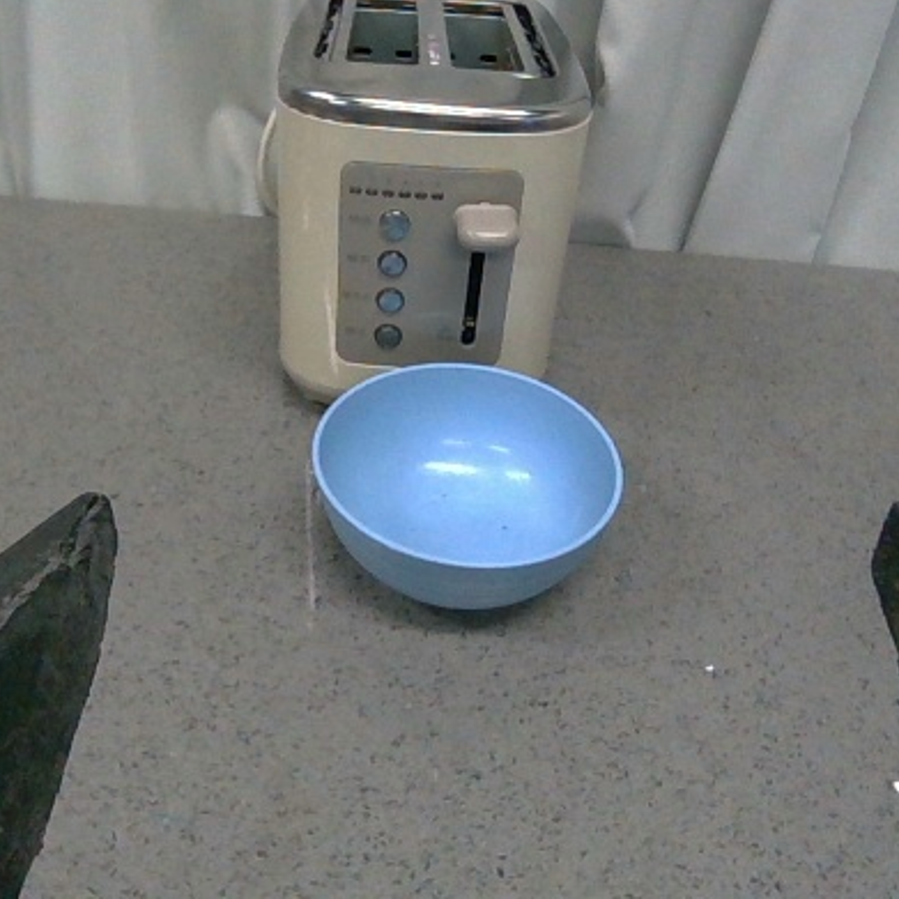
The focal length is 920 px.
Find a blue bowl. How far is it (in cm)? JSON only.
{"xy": [472, 483], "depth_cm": 46.0}
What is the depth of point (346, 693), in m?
0.362
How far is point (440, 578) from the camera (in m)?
0.356
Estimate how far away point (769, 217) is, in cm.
68.9
